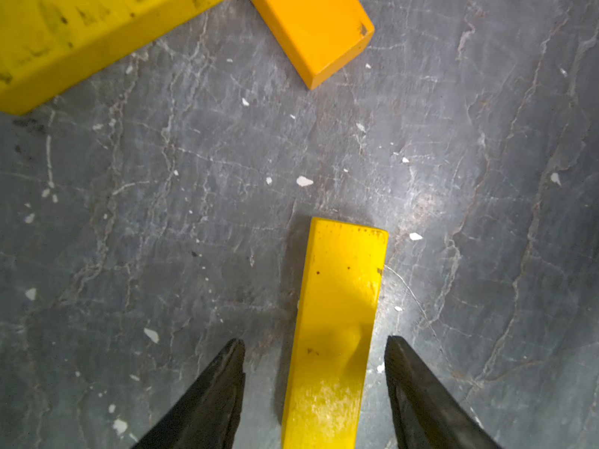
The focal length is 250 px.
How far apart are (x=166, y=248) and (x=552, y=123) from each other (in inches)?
7.10

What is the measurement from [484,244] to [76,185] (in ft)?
0.555

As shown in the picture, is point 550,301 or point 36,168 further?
point 550,301

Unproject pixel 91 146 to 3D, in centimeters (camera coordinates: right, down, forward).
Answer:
(-7.4, -2.6, 9.4)

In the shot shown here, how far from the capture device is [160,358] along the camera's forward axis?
0.339 feet

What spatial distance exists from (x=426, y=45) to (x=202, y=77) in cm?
9.3

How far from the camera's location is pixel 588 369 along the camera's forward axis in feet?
0.409

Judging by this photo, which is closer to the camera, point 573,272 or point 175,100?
point 175,100

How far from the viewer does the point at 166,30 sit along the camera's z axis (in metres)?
0.092

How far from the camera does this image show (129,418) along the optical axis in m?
0.104

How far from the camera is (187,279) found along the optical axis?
0.102 m

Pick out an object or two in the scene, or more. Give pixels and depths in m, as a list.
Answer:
- yellow block (338,311): 0.094 m

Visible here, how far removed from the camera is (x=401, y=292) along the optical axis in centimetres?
11.1

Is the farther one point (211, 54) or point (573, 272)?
point (573, 272)

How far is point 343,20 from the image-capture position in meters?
0.084

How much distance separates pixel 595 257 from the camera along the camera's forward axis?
0.391 feet

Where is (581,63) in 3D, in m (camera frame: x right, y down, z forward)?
(0.136, -0.072, 0.109)
